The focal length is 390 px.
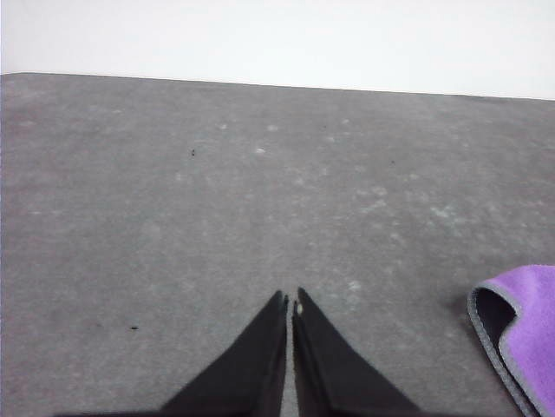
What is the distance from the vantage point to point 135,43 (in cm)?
64.5

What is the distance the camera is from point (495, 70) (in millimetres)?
698

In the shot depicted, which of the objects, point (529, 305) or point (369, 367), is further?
point (529, 305)

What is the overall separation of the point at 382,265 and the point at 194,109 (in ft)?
1.27

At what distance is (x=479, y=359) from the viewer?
24.8cm

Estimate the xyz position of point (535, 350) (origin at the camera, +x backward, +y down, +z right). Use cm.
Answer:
(-23.9, 8.6, 14.9)

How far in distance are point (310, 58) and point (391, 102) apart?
15.7 centimetres

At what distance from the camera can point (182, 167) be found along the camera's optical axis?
16.87 inches

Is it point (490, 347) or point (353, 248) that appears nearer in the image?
point (490, 347)

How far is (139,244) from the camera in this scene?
1.039ft

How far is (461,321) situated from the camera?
27.4cm

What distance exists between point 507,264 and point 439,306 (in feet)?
0.30

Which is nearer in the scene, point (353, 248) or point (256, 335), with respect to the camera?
point (256, 335)

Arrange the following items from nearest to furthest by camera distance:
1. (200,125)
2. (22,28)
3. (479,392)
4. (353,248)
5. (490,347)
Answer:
(479,392) → (490,347) → (353,248) → (200,125) → (22,28)

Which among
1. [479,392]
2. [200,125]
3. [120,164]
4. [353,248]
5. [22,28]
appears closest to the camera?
[479,392]

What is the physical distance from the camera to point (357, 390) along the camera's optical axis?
7.5 cm

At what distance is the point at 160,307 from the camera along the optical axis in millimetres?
265

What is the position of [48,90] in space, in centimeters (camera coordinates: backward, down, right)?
(-60.0, -17.7, -36.3)

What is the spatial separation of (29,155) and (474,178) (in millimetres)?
494

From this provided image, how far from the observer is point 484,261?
331 mm

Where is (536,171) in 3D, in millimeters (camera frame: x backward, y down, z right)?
(-483, -44, 302)

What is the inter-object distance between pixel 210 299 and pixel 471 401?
0.17m

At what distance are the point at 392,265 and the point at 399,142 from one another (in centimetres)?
26.0
